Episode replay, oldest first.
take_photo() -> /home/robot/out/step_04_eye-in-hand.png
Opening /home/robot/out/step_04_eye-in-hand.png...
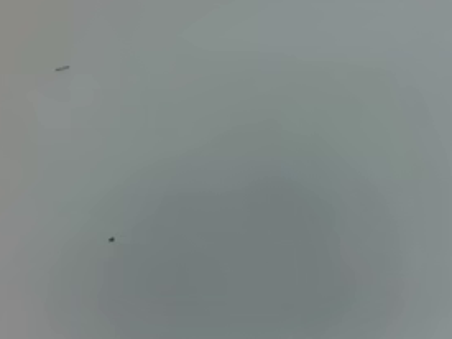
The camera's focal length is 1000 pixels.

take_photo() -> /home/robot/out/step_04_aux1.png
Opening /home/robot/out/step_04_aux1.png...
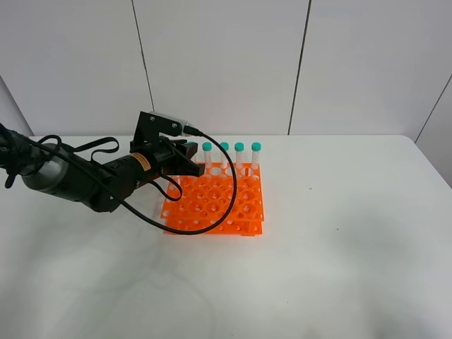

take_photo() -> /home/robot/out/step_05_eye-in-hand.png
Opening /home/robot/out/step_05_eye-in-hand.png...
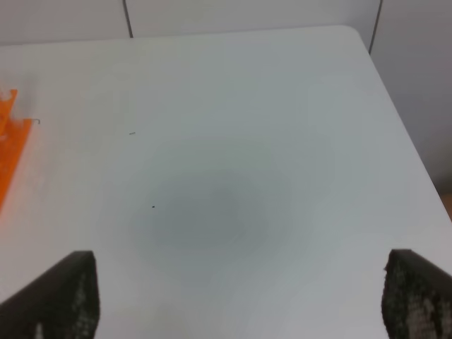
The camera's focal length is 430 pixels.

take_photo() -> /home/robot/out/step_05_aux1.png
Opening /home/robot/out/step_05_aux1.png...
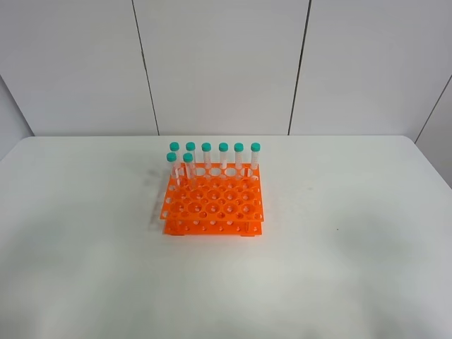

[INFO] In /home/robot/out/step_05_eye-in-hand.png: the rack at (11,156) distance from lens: 49.8 centimeters
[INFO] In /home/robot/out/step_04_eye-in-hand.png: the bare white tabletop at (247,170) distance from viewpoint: 48.7 centimeters
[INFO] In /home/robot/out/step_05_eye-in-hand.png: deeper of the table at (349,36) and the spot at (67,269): the table at (349,36)
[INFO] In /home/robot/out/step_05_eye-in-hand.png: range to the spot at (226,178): 48.4 centimeters
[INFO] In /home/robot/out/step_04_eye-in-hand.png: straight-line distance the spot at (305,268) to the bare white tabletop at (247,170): 6.6 centimeters
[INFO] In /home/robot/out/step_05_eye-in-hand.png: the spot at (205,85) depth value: 60.5 centimeters
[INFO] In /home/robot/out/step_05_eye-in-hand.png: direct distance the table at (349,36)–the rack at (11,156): 51.7 centimeters
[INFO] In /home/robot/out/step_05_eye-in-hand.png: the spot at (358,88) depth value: 59.1 centimeters
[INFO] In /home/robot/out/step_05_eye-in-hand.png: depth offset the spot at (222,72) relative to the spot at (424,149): -30.3 centimeters
